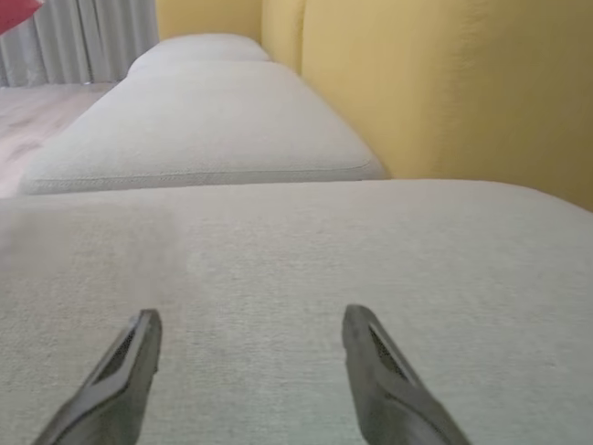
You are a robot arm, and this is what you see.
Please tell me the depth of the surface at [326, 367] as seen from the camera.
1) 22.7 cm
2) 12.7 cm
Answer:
1
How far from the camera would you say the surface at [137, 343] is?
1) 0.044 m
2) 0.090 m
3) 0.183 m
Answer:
2
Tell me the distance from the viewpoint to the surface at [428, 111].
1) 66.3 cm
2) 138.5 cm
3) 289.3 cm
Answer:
1
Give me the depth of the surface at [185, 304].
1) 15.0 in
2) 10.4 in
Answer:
2
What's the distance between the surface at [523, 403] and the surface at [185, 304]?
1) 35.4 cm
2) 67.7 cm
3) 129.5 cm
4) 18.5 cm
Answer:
4
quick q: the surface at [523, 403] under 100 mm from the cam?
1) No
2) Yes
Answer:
1
